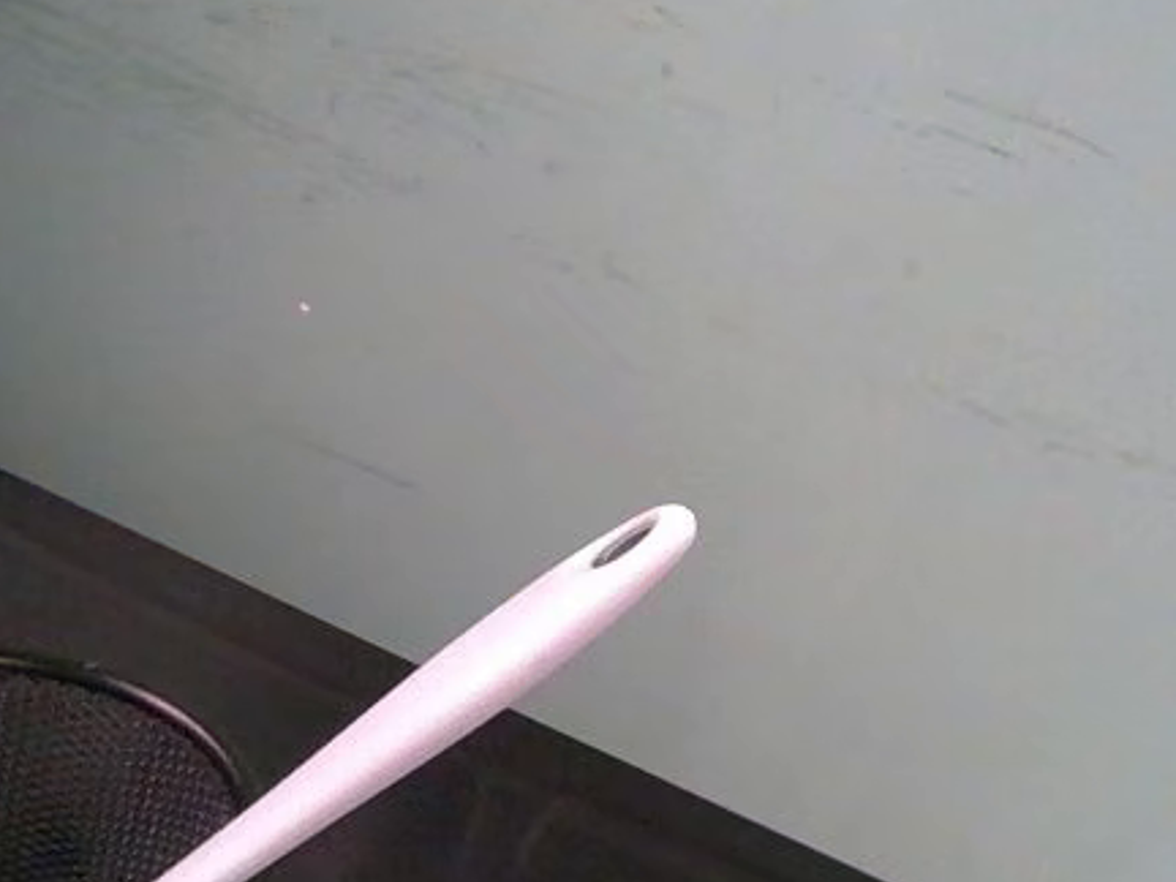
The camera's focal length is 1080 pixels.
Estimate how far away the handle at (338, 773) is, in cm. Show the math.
True size ≈ 1.0 cm
Edges: (321, 750), (361, 805)
Size in pixels = √((361 - 321)² + (805 - 750)²) = 68 px
Distance from the camera = focal length × true size / size in pixels = 1080 × 1.0 / 68 = 15.9 cm
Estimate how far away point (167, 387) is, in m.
0.78
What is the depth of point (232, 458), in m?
0.79
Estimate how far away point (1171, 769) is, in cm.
66.2
